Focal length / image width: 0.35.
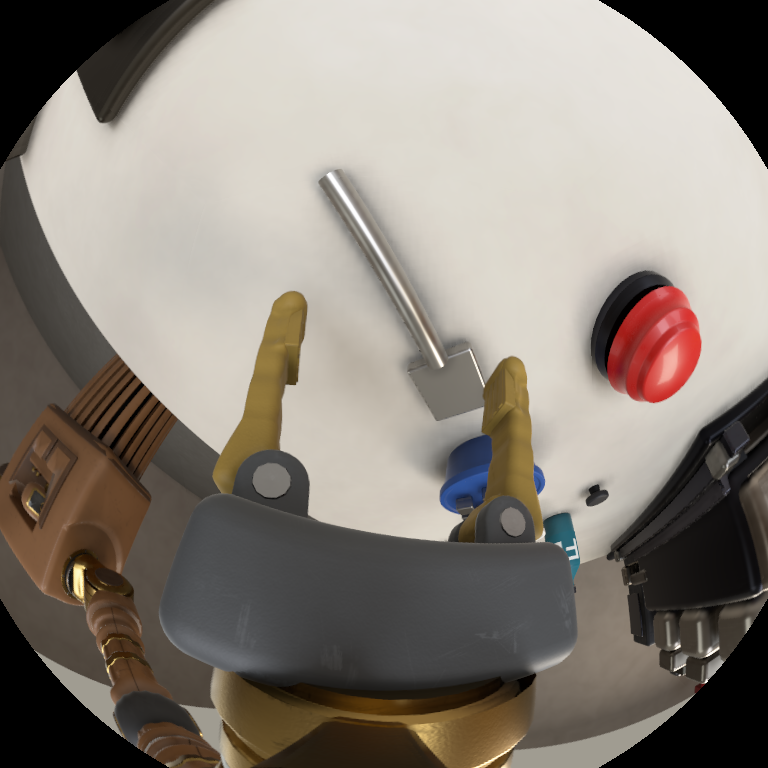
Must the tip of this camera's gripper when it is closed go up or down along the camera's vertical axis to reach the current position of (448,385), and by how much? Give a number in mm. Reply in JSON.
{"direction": "down", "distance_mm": 22}

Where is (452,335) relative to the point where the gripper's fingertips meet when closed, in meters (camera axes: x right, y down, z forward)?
(0.039, -0.015, 0.051)

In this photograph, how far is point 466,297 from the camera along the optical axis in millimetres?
164

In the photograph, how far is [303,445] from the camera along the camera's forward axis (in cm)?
29.8

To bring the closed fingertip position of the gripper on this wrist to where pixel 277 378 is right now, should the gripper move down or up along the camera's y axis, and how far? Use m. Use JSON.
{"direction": "down", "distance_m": 0.019}

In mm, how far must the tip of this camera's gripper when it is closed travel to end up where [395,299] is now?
35

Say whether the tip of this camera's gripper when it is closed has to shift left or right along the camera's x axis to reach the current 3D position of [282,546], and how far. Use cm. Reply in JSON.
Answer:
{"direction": "left", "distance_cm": 2.7}

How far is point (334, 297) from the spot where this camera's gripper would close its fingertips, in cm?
7.2

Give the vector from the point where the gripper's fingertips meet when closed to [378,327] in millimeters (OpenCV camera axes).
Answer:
(-14, -20, 53)

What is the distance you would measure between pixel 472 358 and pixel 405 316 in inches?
2.35

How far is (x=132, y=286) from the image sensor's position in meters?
0.169

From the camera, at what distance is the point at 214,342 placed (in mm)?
209

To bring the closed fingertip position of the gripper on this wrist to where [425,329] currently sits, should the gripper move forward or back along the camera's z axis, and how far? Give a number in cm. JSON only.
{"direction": "forward", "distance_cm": 2.8}

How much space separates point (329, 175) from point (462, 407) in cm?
19.0

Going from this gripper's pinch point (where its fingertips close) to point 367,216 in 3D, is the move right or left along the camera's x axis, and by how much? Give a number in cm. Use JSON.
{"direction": "left", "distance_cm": 1.9}

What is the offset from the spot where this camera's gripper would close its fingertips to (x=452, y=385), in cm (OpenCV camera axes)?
(4.2, 2.2, 6.5)

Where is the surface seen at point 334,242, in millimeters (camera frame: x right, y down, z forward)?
(-31, -89, 148)

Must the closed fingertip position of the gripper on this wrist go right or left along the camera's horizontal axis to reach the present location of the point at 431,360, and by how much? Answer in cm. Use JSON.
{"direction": "right", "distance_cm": 2.2}

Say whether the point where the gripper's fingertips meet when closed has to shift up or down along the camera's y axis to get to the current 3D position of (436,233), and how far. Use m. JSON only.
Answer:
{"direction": "up", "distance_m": 0.070}
